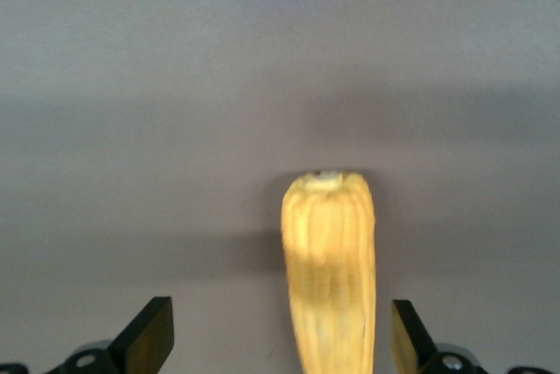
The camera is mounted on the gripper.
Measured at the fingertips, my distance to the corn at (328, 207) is 50 millimetres.
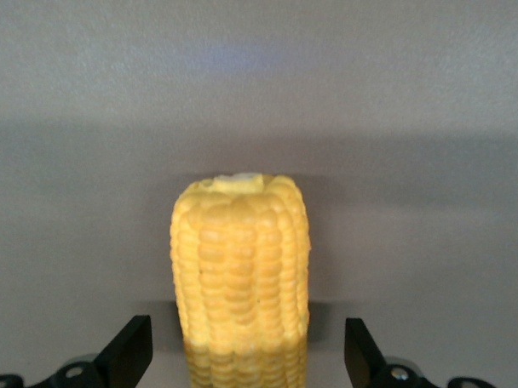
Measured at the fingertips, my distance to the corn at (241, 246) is 82 millimetres.
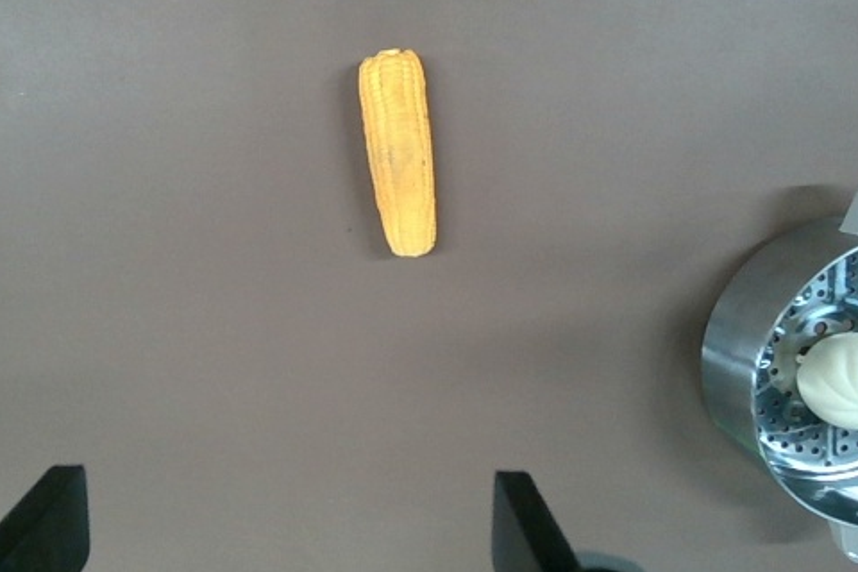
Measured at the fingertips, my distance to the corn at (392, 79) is 381 millimetres.
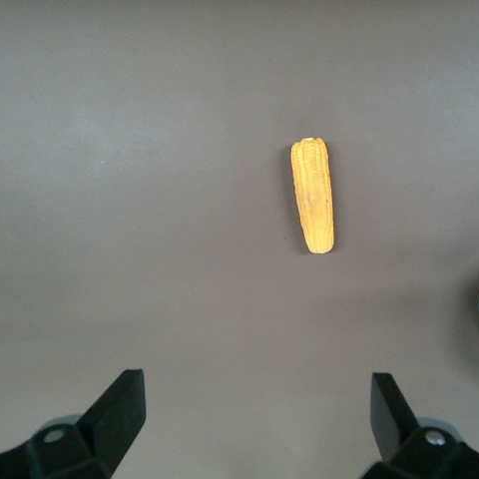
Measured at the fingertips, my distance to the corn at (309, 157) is 379 millimetres.
